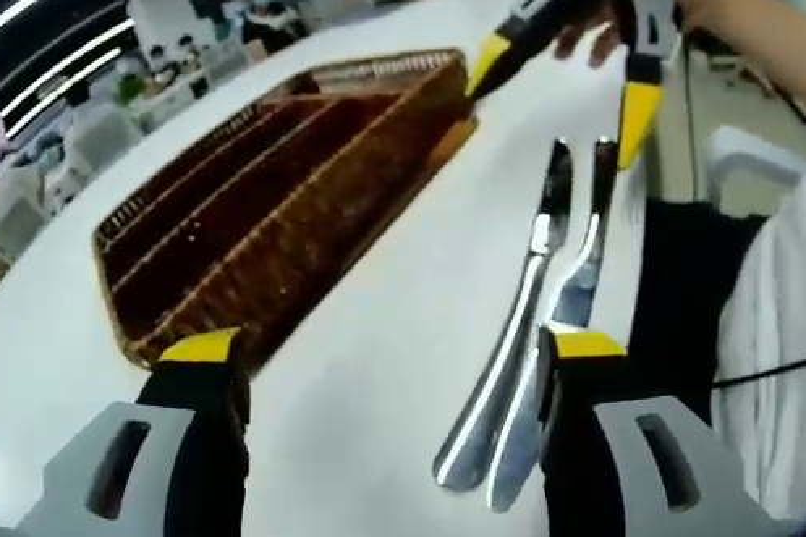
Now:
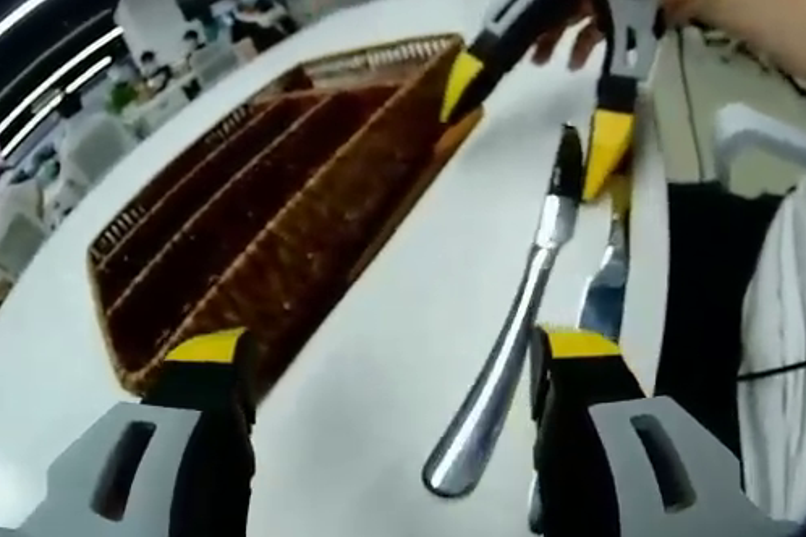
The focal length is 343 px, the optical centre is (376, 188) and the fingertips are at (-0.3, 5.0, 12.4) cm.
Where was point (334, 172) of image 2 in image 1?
[335, 170]
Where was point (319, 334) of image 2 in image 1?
[312, 318]
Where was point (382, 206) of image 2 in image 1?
[377, 206]
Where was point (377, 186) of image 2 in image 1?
[374, 187]
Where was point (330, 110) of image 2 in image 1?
[335, 114]
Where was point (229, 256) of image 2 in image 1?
[233, 240]
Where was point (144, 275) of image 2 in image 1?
[151, 256]
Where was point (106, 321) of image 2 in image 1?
[110, 296]
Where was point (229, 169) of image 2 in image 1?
[236, 163]
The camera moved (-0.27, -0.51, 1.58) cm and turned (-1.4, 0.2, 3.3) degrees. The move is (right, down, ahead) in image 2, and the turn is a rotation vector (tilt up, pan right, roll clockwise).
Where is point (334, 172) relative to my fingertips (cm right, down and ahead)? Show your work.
Match in image 1: (335, 170)
Lens distortion: small
Corrected for the turn = (335, 170) rotated by (1.4, -0.2, -3.3) degrees = (333, 164)
Parallax in y = 164 − 172 = -8 px, too small to triangulate
Depth ≈ 17.2 cm
Right of the camera = (x − centre x) × depth / focal length = (334 − 376) × 17.2 / 343 = -2.1 cm
Down from the camera = (y − centre y) × depth / focal length = (172 − 188) × 17.2 / 343 = -0.8 cm
Offset = (right, down, depth) − fingertips = (-2.1, -0.8, 17.2) − (-0.3, 5.0, 12.4) = (-1.8, -5.8, 4.8) cm
Between the fingers? no
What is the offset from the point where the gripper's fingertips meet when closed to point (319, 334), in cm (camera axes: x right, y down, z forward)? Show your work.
Match in image 1: (312, 318)
Lens distortion: too large to triangulate
Depth ≈ 15.5 cm
Right of the camera ≈ -2.8 cm
Down from the camera ≈ 7.1 cm
Offset = (right, down, depth) − fingertips = (-2.8, 7.1, 15.5) − (-0.3, 5.0, 12.4) = (-2.5, 2.1, 3.1) cm
Between the fingers? no
